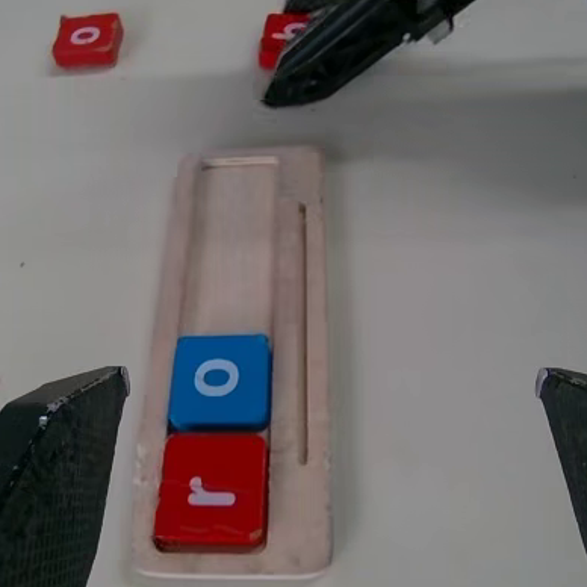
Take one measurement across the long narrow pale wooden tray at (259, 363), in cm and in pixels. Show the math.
Actual span ≈ 6.0 cm
Opposite edges: (150, 363), (327, 363)
Span in pixels = 327 - 150 = 177 px
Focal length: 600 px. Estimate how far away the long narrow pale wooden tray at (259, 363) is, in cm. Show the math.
Distance = focal length × actual span / span in pixels = 600 × 6.0 / 177 = 20.3 cm
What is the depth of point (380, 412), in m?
0.194
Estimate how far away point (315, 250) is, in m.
0.223
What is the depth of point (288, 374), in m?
0.197
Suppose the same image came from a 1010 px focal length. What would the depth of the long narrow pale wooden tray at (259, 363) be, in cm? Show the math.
Distance = focal length × actual span / span in pixels = 1010 × 6.0 / 177 = 34.2 cm
